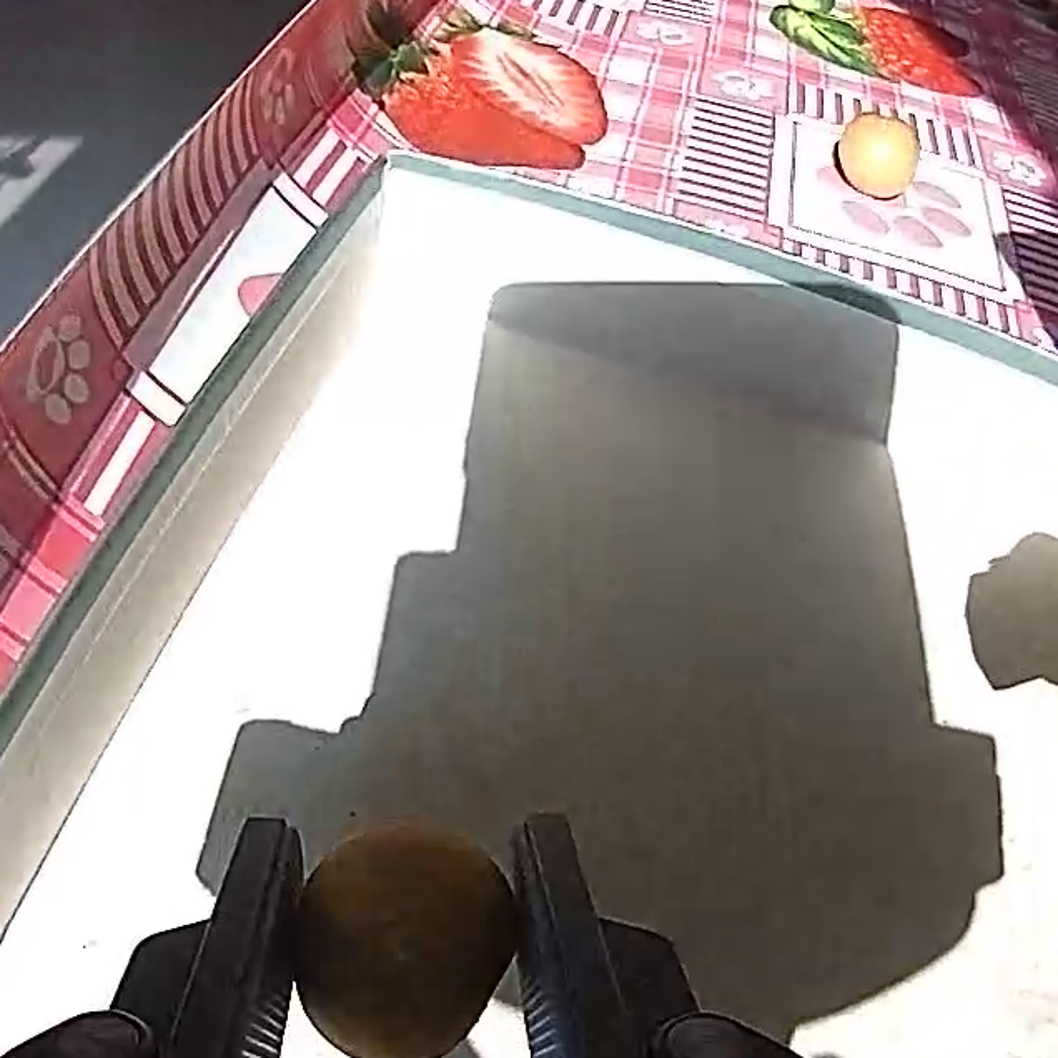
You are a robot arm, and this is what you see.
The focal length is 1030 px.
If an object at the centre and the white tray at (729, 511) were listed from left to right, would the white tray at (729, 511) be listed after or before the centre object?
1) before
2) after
2
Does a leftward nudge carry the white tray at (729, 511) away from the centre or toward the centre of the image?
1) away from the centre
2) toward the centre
2
